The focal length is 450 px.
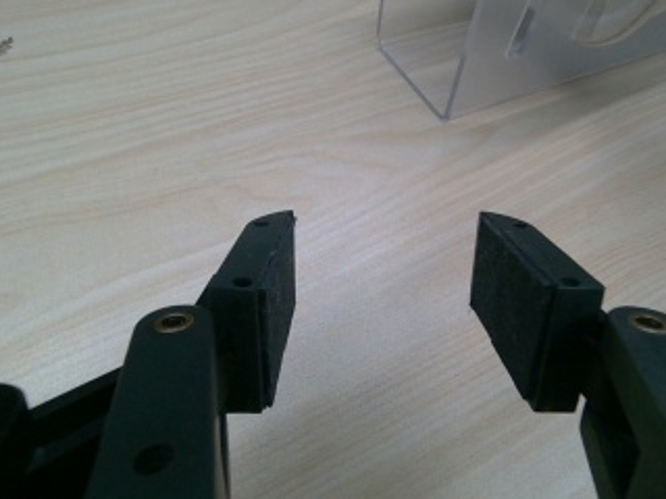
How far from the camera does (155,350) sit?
66mm

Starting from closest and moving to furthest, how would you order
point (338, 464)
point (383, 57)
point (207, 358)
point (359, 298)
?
point (207, 358)
point (338, 464)
point (359, 298)
point (383, 57)

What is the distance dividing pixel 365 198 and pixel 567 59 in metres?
0.122

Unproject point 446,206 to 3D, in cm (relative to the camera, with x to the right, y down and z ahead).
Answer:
(4.6, -1.7, 18.0)

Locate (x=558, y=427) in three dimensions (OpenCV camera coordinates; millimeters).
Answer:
(69, 54, 134)

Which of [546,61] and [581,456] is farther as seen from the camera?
[546,61]

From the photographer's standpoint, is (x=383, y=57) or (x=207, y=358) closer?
(x=207, y=358)

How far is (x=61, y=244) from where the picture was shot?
0.164 metres

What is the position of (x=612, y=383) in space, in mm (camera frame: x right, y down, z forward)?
(43, 20, 66)

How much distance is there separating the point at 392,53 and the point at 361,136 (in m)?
0.063

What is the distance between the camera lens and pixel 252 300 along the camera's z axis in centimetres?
7.5

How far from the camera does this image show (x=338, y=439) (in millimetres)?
131

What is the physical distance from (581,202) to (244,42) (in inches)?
7.11

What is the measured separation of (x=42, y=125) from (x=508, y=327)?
202 millimetres

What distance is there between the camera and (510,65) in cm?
19.1

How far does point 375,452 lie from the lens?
129 millimetres

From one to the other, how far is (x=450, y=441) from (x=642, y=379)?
3.25 inches

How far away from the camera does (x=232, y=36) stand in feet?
0.775

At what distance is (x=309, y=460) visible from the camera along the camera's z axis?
12.7 centimetres

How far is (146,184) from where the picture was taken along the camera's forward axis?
18.0 centimetres

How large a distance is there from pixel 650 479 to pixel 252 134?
0.592 ft

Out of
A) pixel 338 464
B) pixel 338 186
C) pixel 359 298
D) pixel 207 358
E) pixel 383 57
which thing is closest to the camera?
pixel 207 358

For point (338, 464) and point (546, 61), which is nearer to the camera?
point (338, 464)
